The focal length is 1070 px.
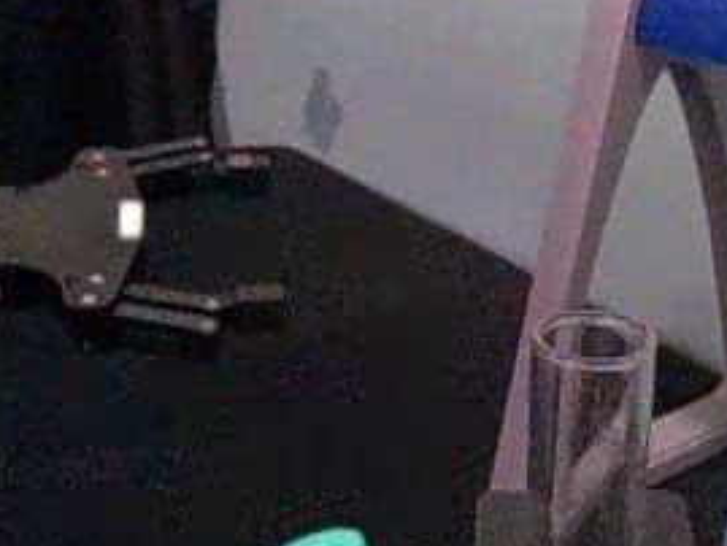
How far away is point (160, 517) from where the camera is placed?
0.482 meters

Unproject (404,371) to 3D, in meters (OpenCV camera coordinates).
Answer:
(0.023, 0.052, 0.583)

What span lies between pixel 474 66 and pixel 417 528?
0.343 m

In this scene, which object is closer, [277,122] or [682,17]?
[682,17]

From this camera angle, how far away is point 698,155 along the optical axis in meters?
0.439

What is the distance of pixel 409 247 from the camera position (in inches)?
28.88

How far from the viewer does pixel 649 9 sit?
37.2 cm

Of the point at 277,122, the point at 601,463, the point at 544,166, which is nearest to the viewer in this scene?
the point at 601,463

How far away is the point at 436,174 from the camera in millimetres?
769

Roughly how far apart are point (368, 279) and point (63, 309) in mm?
313

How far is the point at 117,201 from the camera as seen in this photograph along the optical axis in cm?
43.4

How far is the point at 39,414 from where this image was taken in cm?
56.8

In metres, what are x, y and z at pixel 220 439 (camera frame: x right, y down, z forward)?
(-0.066, 0.079, 0.535)

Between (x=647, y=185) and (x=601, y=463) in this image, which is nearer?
(x=601, y=463)

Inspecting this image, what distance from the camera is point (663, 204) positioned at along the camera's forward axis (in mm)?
568

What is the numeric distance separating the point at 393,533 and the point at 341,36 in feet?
1.592

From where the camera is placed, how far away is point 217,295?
404 mm

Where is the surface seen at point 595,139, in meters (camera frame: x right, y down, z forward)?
(0.087, -0.050, 0.388)

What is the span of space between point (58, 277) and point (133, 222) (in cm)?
3.7

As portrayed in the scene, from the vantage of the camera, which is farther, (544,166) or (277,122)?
(277,122)

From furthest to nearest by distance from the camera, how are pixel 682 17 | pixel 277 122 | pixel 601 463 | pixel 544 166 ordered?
pixel 277 122, pixel 544 166, pixel 682 17, pixel 601 463

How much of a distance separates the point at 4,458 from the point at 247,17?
0.558 meters

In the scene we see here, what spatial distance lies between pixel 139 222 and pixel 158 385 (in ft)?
0.595
